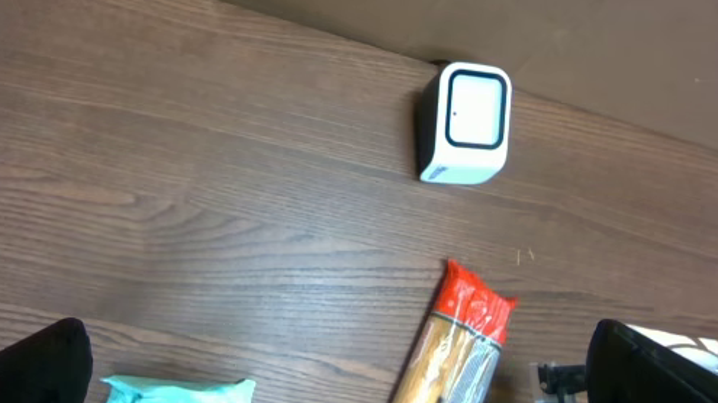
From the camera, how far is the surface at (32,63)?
Roughly 465 mm.

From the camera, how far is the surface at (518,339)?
Roughly 555 mm.

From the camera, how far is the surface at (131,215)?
Roughly 459 mm.

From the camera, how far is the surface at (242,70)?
Roughly 534 mm.

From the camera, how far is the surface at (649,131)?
Roughly 705 mm.

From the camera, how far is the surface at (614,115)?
Roughly 683 mm.

